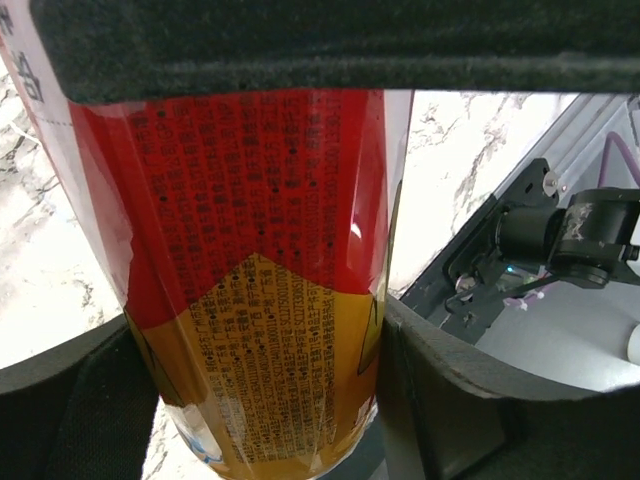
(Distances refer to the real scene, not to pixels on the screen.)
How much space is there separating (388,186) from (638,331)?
826 millimetres

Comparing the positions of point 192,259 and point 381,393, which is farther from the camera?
point 381,393

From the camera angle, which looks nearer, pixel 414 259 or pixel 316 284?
pixel 316 284

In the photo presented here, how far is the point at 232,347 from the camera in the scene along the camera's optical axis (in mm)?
85

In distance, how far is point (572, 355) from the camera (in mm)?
628

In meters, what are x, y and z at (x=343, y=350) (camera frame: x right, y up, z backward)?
(0.005, -0.024, -0.093)

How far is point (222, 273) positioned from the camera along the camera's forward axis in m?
0.074

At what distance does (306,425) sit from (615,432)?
7.3 cm

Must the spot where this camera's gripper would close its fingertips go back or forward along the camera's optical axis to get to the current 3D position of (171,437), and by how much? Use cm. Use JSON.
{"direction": "forward", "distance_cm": 17.5}

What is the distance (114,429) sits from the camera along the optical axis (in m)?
0.094

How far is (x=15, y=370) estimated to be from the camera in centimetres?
7.8

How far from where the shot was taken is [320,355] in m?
0.091

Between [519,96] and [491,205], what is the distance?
0.127m

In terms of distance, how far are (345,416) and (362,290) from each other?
41mm

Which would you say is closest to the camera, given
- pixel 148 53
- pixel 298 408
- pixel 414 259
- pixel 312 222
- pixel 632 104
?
pixel 148 53

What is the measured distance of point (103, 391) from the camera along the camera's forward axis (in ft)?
0.291

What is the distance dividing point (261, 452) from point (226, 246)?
0.210 ft

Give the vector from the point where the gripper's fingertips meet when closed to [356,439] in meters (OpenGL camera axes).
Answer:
(0.028, -0.036, 0.025)

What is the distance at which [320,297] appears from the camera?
8.2cm

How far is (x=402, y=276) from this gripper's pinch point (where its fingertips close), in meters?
0.305

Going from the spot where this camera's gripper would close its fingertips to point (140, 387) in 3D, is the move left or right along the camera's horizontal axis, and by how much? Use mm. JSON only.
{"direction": "left", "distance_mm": 30}

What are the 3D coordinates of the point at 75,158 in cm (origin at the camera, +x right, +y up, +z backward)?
(-3.7, 1.2, -6.3)

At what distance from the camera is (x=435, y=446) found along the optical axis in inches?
3.33

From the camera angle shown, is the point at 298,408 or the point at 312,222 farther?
the point at 298,408

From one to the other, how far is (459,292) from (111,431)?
1.404 ft

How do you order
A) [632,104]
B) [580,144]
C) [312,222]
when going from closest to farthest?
1. [312,222]
2. [580,144]
3. [632,104]

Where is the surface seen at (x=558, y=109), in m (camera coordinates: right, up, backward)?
(0.289, 0.158, -0.546)
